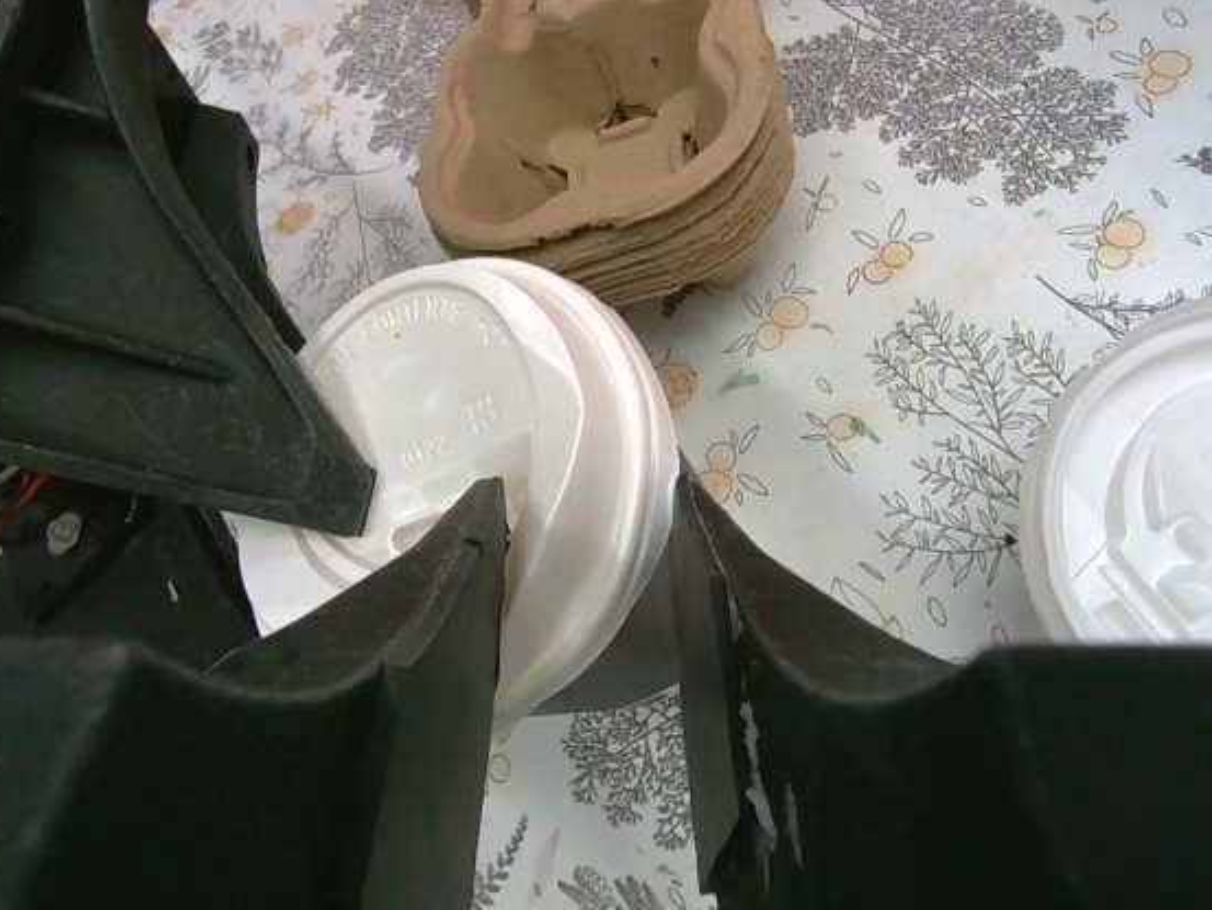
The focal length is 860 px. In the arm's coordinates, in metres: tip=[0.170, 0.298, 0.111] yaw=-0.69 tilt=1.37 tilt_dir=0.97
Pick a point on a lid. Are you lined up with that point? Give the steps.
Lid: pixel (1160, 514)
Spot straight below the gripper: (591, 504)
Error right in the picture ≈ 0.095 m
Error up in the picture ≈ 0.006 m
Picture right, in the arm's axes = (cos(yaw), sin(yaw)) = (cos(-0.69), sin(-0.69)) = (0.771, -0.637)
Picture up, in the arm's axes = (-sin(yaw), cos(yaw)) = (0.637, 0.771)
Move = error right * picture right + error up * picture up = 0.095 * (0.771, -0.637) + 0.006 * (0.637, 0.771) = (0.077, -0.056) m
Target = tip + move = (0.170, 0.298) + (0.077, -0.056) = (0.247, 0.242) m
Length of the move = sqrt(0.077^2 + (-0.056)^2) = 0.095 m
Lined up (within 0.02 m)? 0.095 >= 0.02, so no
